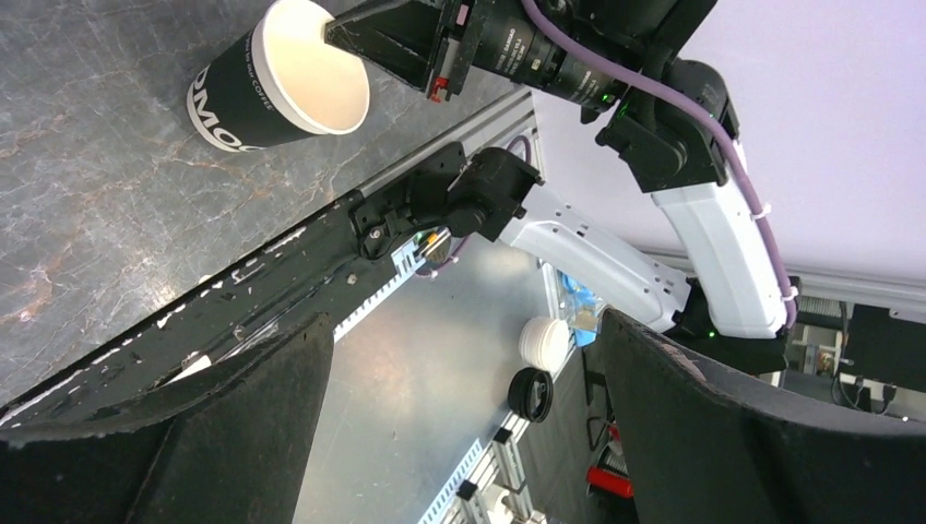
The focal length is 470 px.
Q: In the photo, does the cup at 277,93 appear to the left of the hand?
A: Yes.
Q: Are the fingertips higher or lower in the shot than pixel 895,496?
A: Higher.
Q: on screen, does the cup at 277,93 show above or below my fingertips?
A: Above.
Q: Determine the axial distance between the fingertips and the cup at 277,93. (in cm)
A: 18.4 centimetres.
